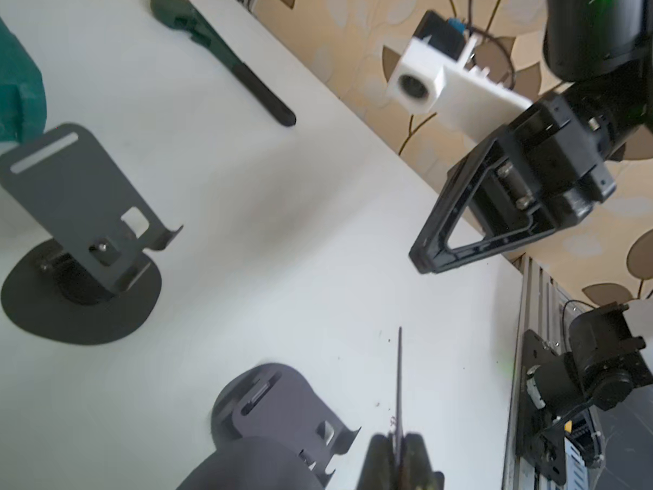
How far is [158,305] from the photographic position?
311mm

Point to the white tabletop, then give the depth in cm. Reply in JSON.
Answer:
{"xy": [299, 175], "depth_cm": 48.3}

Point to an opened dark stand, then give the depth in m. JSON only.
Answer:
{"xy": [74, 192], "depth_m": 0.240}

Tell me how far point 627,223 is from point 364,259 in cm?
51.2

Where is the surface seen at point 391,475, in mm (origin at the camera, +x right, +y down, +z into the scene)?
(15, 48, 79)

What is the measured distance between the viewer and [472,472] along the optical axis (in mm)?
339

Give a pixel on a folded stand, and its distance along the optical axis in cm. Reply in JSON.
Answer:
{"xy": [278, 412], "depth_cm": 28.2}

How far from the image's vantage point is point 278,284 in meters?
0.371

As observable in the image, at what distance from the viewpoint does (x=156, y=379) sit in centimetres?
28.1

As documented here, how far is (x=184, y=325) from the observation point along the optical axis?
310mm

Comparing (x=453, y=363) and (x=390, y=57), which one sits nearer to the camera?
(x=453, y=363)

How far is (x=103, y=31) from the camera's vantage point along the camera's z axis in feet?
1.543

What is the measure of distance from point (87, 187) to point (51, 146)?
0.025 meters

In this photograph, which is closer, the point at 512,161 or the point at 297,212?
the point at 512,161

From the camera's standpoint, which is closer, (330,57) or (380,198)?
(380,198)

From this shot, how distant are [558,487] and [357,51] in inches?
28.15

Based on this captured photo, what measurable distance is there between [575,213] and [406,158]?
57.3 centimetres

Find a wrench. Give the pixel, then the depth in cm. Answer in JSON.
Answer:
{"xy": [215, 50], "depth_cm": 54.2}

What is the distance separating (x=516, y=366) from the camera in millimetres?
461

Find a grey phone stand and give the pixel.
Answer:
(210, 474)

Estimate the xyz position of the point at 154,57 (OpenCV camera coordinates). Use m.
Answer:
(-0.196, -0.209, 0.485)

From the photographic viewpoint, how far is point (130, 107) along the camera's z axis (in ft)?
1.376
